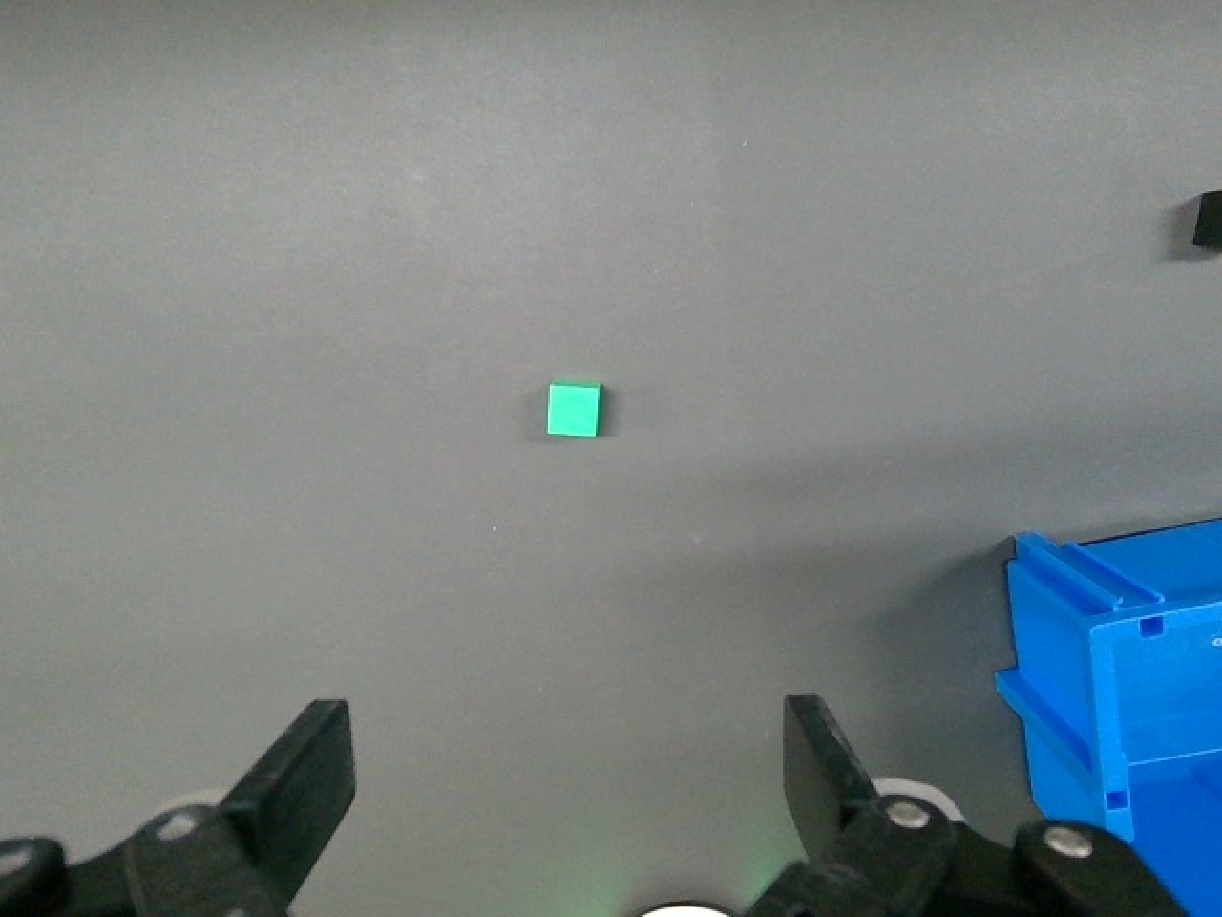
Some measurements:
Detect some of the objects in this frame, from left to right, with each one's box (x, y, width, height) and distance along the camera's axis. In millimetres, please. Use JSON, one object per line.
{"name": "green cube", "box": [548, 380, 53, 57], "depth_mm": 530}
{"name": "blue plastic bin", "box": [997, 522, 225, 393], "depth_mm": 436}

